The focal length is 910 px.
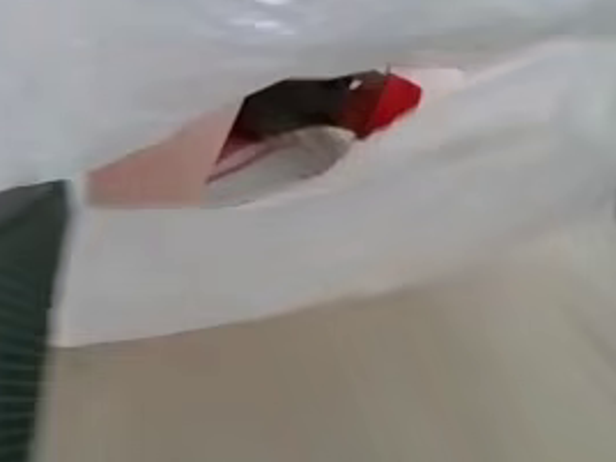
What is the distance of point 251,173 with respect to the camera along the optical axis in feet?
0.875

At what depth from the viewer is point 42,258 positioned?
87 mm

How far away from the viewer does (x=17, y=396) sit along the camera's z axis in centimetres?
8.0

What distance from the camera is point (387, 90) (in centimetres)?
29.8

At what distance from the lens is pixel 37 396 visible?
89 millimetres
